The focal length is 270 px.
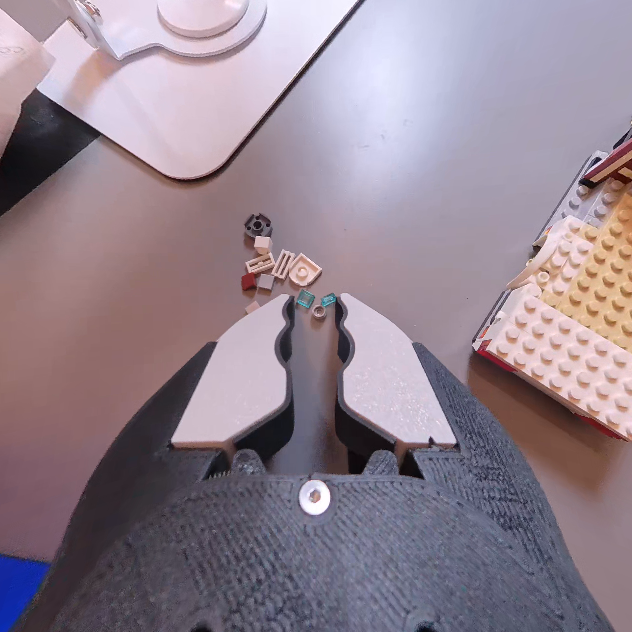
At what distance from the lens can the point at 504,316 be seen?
0.123 meters

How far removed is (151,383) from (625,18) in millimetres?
365

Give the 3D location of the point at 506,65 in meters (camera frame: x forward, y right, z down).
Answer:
(0.167, 0.120, -0.158)

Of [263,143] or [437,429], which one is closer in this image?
[437,429]

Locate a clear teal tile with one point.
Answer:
[305, 298]

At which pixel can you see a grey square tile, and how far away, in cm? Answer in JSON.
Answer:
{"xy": [266, 282], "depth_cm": 14.9}

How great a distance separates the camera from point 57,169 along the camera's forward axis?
0.569ft

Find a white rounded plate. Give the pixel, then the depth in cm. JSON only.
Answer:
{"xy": [305, 273], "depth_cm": 15.0}

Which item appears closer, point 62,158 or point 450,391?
point 450,391

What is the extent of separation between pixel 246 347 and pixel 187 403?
0.084ft

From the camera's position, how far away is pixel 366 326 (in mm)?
102

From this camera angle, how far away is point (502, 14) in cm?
17.5

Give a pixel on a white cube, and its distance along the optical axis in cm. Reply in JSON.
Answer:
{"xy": [263, 243], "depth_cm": 14.8}

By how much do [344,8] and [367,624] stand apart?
288 millimetres

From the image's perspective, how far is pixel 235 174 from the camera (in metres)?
0.166

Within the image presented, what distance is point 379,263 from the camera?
15.0cm

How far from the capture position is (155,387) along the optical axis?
14.5cm

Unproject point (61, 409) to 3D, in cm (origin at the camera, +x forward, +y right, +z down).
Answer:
(14.5, -14.0, 5.1)

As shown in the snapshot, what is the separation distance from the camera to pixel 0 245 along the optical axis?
0.166 meters

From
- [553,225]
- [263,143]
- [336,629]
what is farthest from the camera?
[263,143]

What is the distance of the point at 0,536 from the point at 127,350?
0.109 meters

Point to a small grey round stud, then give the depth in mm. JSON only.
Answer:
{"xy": [319, 312], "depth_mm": 147}
